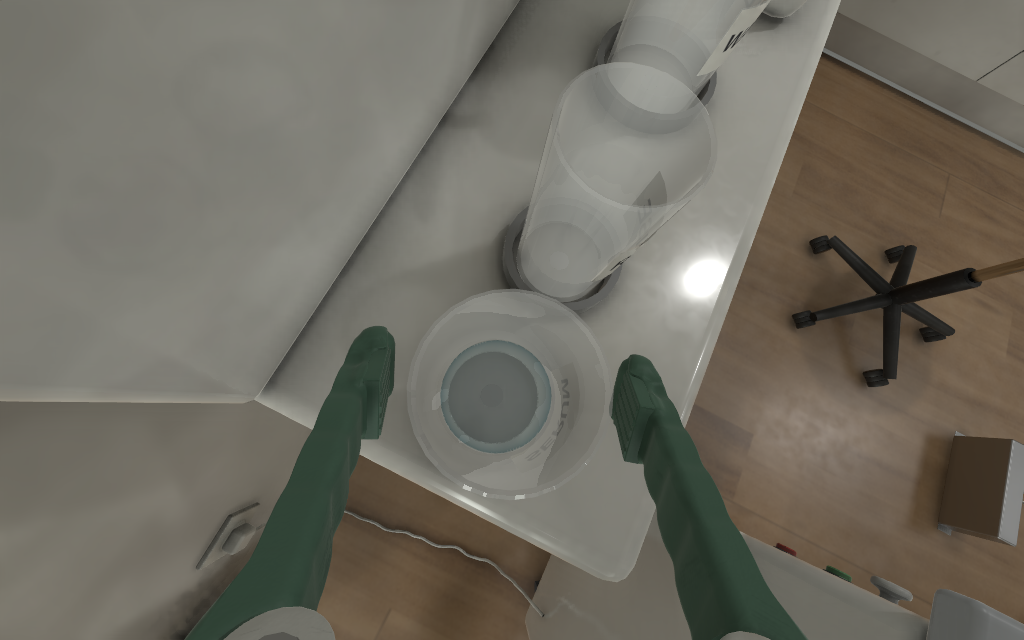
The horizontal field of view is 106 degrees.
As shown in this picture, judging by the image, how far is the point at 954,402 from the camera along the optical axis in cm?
115.3

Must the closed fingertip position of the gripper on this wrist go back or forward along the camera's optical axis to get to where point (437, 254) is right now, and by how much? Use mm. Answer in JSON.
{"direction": "forward", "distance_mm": 128}

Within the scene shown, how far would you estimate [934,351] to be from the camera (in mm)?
1184

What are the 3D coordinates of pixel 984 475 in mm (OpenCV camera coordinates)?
(1248, 411, 1022)

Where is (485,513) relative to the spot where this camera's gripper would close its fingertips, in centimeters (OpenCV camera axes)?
(-1.6, 11.1, 9.7)

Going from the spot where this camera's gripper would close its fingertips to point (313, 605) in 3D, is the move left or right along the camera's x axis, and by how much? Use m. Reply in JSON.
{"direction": "left", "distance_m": 0.037}

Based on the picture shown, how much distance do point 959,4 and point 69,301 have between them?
1.95 meters

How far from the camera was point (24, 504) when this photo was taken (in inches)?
11.26

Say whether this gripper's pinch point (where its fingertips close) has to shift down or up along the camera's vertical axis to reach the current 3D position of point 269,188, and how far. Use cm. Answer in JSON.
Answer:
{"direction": "up", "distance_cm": 8.6}

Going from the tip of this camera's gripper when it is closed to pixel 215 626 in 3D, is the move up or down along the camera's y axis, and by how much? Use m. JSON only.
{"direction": "down", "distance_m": 0.023}

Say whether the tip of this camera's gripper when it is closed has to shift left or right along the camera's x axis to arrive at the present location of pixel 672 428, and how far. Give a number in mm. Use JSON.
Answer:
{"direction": "right", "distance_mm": 57}

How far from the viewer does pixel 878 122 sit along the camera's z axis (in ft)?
4.45

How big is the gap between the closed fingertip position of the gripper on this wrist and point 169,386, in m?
0.16

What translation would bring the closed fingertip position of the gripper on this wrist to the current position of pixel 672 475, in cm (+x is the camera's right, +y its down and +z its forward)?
(4.9, 2.0, -6.3)

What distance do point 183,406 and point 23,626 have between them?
0.689 feet

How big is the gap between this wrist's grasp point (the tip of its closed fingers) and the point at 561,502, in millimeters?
147

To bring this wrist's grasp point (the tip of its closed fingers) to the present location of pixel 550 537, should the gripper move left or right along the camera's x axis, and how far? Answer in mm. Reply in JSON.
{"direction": "right", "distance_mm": 29}

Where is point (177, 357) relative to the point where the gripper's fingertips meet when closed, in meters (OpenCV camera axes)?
(-0.151, -0.007, 0.003)

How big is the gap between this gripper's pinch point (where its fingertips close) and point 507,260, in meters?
0.13

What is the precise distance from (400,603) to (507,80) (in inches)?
41.82
